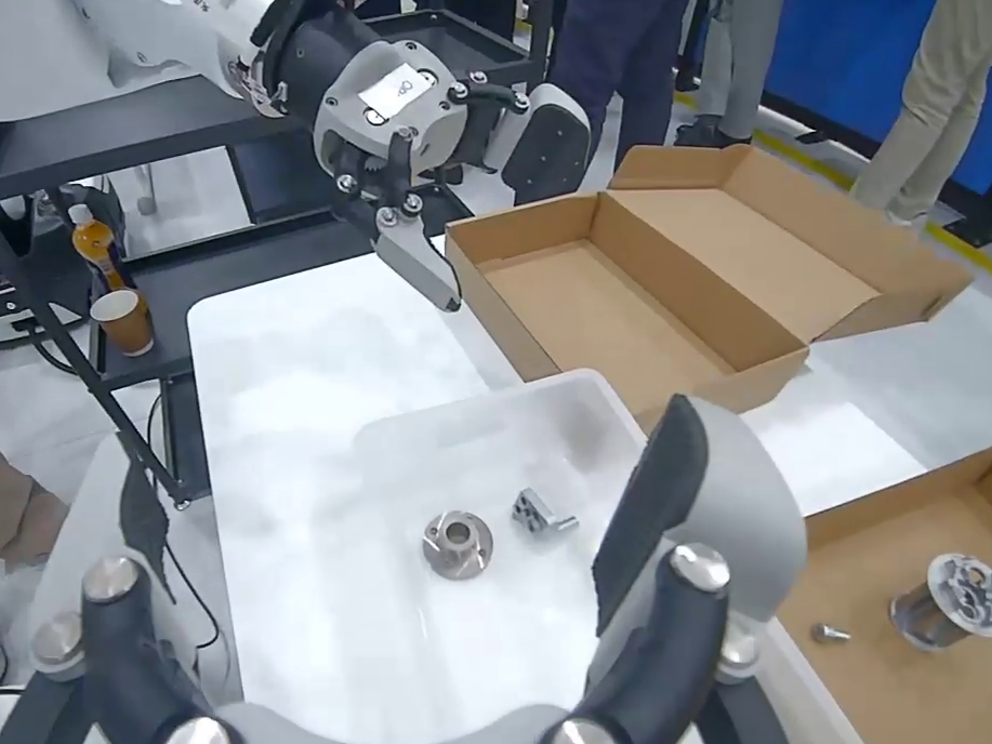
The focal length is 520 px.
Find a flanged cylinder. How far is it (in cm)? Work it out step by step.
Pixel: (949, 605)
Edge pixels: (940, 555), (960, 640)
Size in the image = √((960 - 940)² + (640 - 555)²) = 87 px
True size ≈ 5.5 cm
Distance = focal length × true size / size in the image = 520 × 5.5 / 87 = 32.9 cm
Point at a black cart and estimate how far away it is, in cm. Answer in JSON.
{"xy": [96, 131], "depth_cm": 68.9}
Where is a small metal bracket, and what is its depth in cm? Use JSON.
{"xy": [543, 514], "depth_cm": 40.3}
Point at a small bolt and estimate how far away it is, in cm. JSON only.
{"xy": [829, 633], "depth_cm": 35.1}
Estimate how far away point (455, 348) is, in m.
0.562
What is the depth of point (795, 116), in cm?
195.2
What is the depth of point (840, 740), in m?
0.241
